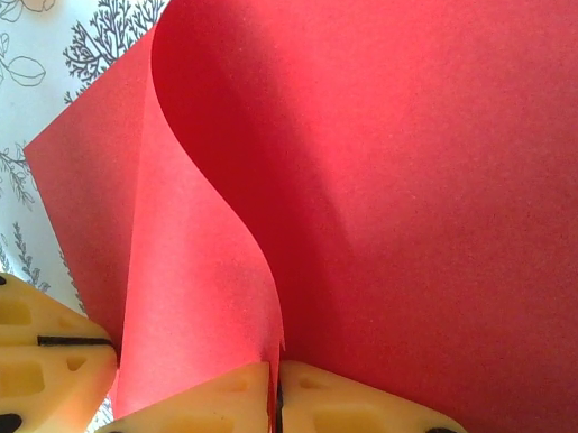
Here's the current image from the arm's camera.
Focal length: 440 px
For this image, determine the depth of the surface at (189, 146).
8.3 cm.
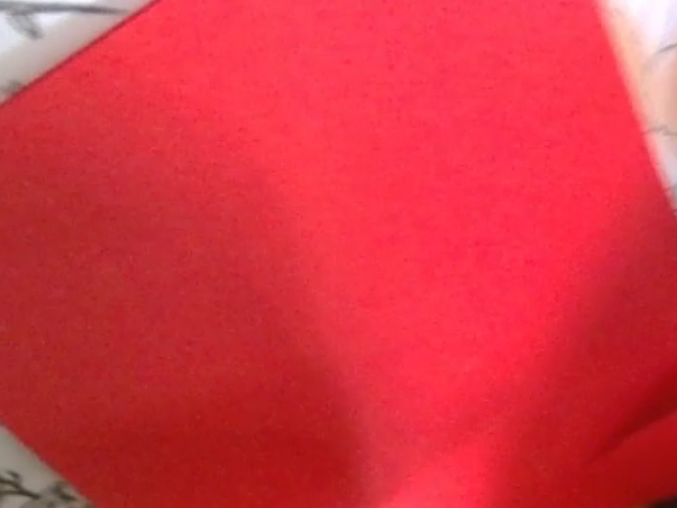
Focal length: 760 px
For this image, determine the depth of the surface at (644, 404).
12.7 cm.
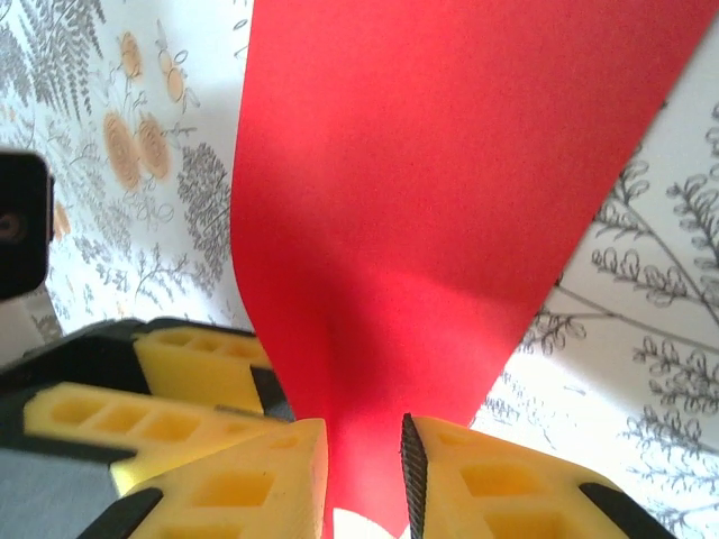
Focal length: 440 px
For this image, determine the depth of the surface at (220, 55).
14.7 cm.
